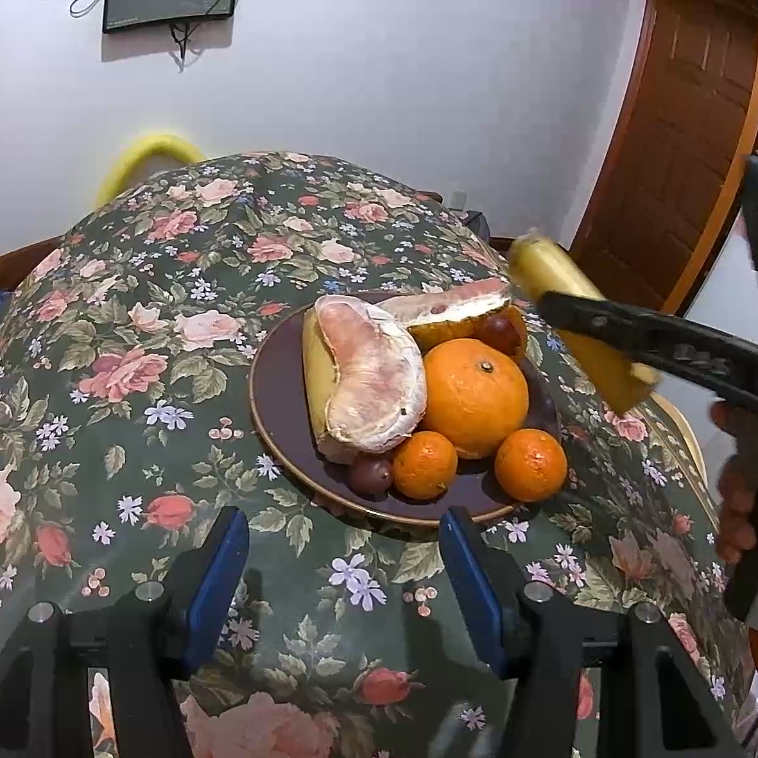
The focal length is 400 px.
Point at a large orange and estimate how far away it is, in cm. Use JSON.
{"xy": [478, 401], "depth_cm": 18.3}
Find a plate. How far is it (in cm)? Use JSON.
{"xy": [278, 404], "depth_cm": 21.6}
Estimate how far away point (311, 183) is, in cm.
48.7
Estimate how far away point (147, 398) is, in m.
0.21
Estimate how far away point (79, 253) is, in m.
0.40
